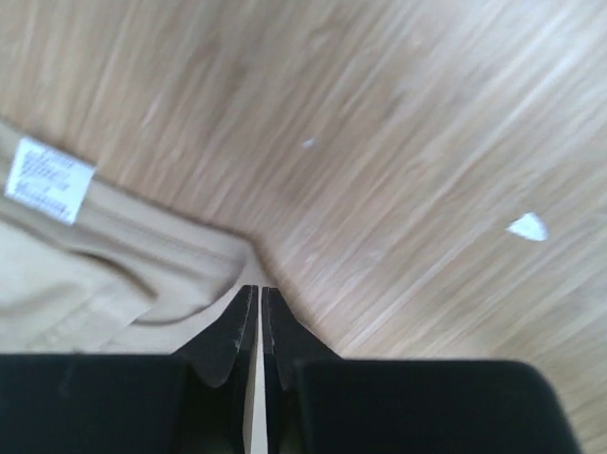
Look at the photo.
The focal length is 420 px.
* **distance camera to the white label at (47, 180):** 181 mm.
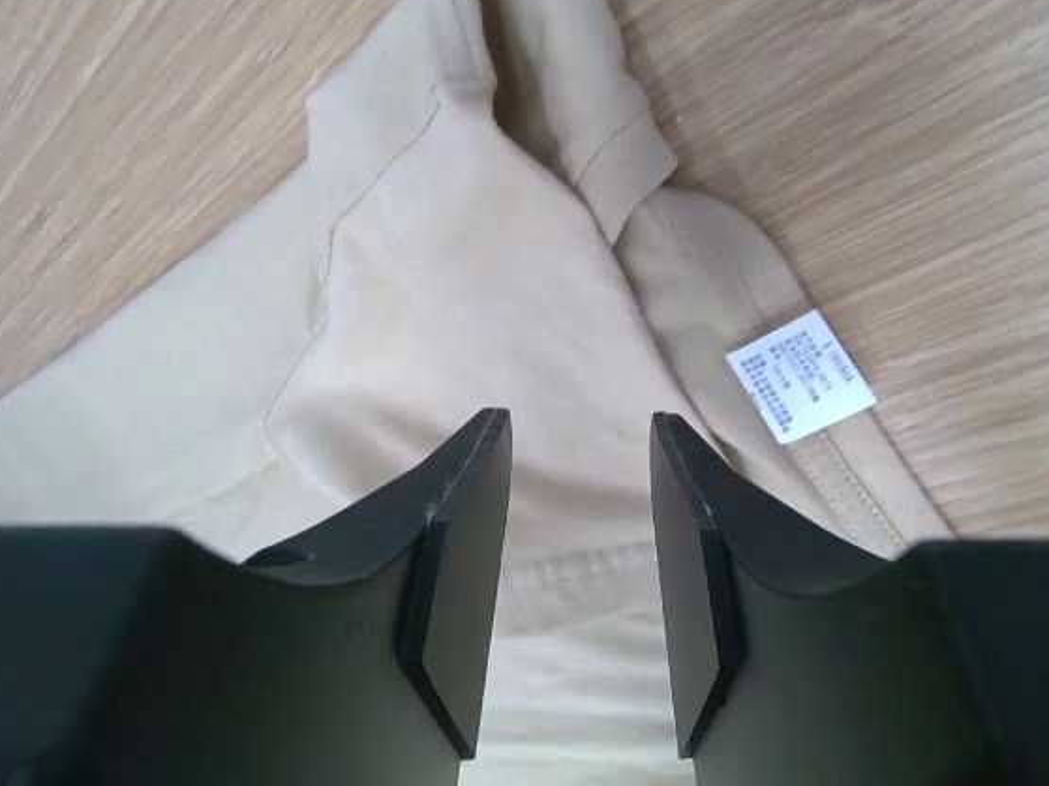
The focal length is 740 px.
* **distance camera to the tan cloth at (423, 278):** 233 mm.
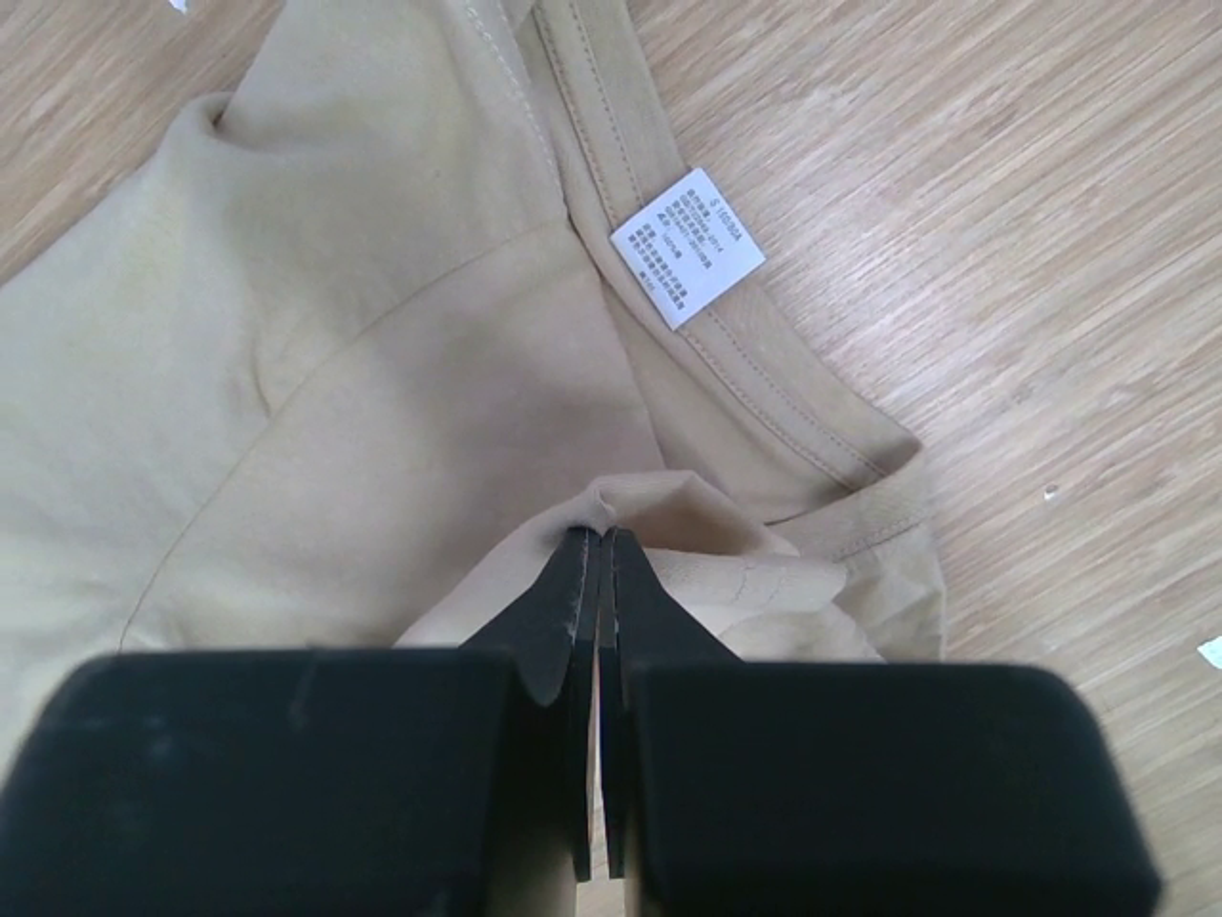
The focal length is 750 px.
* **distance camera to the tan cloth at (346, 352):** 214 mm.
